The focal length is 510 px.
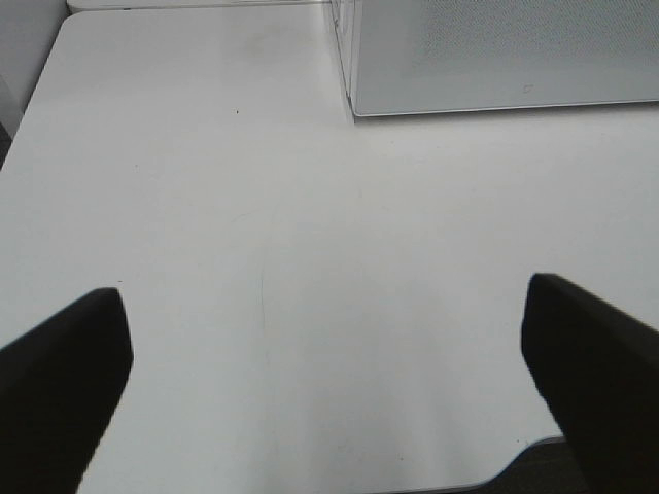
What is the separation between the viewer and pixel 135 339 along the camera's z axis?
0.38 meters

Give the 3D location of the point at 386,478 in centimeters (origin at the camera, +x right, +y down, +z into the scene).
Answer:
(3.6, 15.6, 31.5)

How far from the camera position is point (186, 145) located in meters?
0.52

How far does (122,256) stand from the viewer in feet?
1.40

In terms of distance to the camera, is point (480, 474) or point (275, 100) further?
point (275, 100)

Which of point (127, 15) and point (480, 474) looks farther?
point (127, 15)

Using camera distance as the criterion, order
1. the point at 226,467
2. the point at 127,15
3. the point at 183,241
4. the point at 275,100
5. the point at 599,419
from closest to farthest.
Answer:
the point at 599,419
the point at 226,467
the point at 183,241
the point at 275,100
the point at 127,15

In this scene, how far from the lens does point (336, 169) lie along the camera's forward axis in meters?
0.49

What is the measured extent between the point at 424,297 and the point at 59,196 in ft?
1.12

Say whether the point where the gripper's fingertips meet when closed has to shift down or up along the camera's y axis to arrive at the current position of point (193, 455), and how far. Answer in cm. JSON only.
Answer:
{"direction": "down", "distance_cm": 11.4}

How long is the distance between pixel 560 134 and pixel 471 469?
1.156ft

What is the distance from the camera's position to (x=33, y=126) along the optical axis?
538 millimetres

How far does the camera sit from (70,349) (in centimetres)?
9.6

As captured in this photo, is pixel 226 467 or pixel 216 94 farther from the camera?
pixel 216 94

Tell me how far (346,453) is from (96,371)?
0.831 feet

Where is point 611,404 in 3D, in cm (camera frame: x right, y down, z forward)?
(5.1, 3.2, 9.2)

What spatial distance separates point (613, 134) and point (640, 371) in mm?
515

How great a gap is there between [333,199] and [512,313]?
0.18m

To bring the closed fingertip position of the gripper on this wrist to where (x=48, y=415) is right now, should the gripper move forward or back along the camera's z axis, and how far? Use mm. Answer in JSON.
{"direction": "back", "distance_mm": 31}

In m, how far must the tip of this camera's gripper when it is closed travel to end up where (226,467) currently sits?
0.24

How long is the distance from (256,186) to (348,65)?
15.5cm

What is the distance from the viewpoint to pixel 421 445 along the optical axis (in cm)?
32.8

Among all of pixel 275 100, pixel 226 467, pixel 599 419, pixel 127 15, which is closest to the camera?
pixel 599 419

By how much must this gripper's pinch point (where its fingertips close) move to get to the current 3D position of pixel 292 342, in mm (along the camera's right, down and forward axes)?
(-25, 55, 254)

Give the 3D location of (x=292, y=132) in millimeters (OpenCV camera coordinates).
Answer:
(-36, -96, 531)

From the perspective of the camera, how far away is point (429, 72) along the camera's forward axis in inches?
18.78

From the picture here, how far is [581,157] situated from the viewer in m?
0.50
